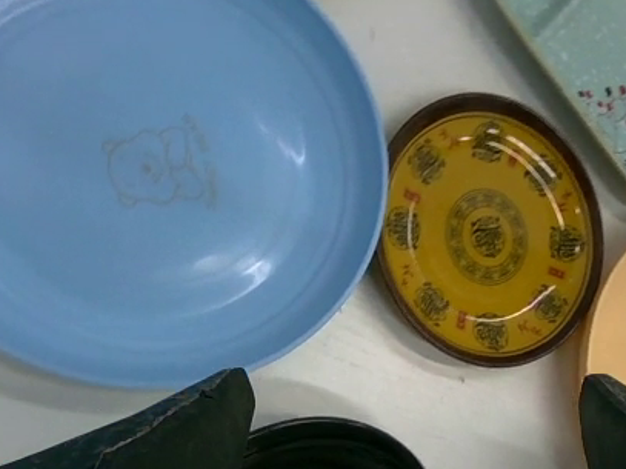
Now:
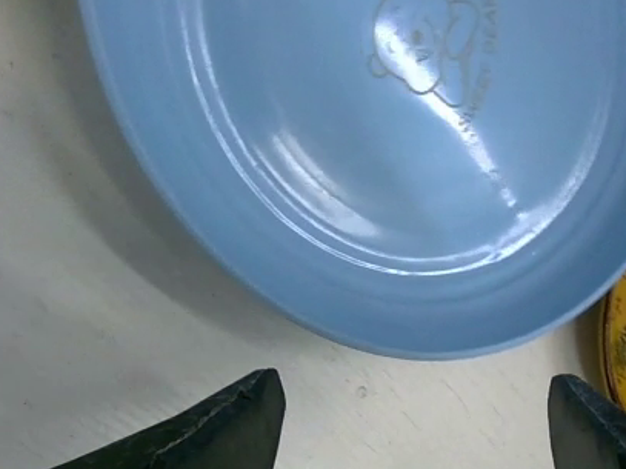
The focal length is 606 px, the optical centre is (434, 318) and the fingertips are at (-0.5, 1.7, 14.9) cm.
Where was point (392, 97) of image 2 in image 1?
[147, 214]
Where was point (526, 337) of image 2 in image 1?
[317, 326]
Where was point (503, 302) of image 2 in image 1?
[298, 309]
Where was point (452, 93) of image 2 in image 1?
[191, 189]
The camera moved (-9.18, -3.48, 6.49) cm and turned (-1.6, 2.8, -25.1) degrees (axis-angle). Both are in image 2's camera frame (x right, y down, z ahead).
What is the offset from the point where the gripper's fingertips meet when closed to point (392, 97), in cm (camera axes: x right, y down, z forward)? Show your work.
In image 1: (147, 214)
Lens distortion: small
With the camera's turn undone = (147, 214) rotated by (1.6, -2.8, 25.1) degrees = (186, 72)
Parallax in x = 186 - 392 = -206 px
Pixels from centre = 186 - 434 = -248 px
Depth = (focal length * move right - pixels from centre * move ahead) / parallax = (606 * (-9.18) - (-248) * 6.49) / (-206) = (-5563.08 - (-1609.52)) / (-206) = -3953.56 / (-206) = 19.2 cm
Right of the camera = (x - centre x) * depth / focal length = (392 - 434) * 19.2 / 606 = -1.3 cm
Down from the camera = (y - centre y) * depth / focal length = (97 - 318) * 19.2 / 606 = -7.0 cm
From the fingertips = (right, down, depth) - fingertips = (-1.3, -7.0, 19.2) - (-0.5, 1.7, 14.9) = (-0.8, -8.7, 4.3) cm
If I closed now, would that point be between the fingertips? no
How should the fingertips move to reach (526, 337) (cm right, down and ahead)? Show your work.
In image 1: (317, 326)
Lens distortion: small
With the camera's turn undone = (317, 326) rotated by (1.6, -2.8, 25.1) degrees = (298, 252)
Parallax in x = 298 - 526 = -228 px
Pixels from centre = 298 - 434 = -136 px
Depth = (focal length * move right - pixels from centre * move ahead) / parallax = (606 * (-9.18) - (-136) * 6.49) / (-228) = (-5563.08 - (-882.64)) / (-228) = -4680.44 / (-228) = 20.5 cm
Right of the camera = (x - centre x) * depth / focal length = (526 - 434) * 20.5 / 606 = 3.1 cm
Down from the camera = (y - centre y) * depth / focal length = (337 - 318) * 20.5 / 606 = 0.6 cm
From the fingertips = (right, down, depth) - fingertips = (3.1, 0.6, 20.5) - (-0.5, 1.7, 14.9) = (3.6, -1.1, 5.6) cm
If I closed now, would that point be between the fingertips? no
